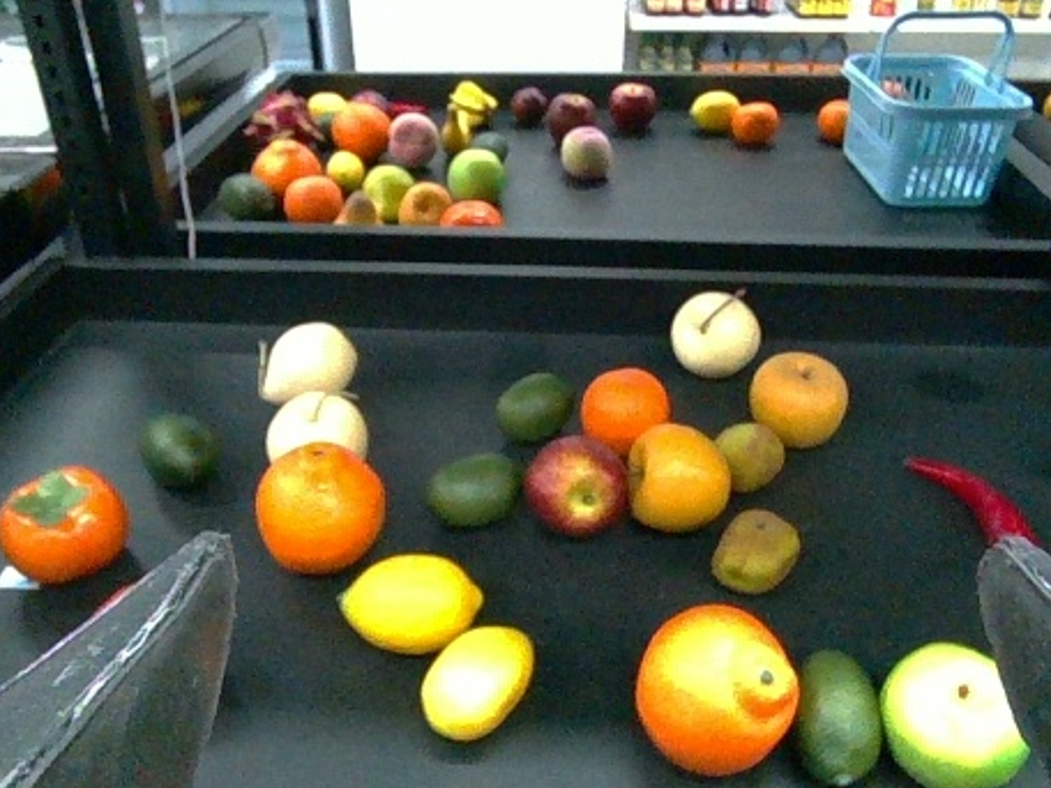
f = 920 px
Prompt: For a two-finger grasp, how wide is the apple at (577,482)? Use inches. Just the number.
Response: 3.2

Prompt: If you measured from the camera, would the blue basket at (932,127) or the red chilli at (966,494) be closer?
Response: red chilli

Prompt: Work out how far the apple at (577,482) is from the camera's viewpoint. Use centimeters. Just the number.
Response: 71.9

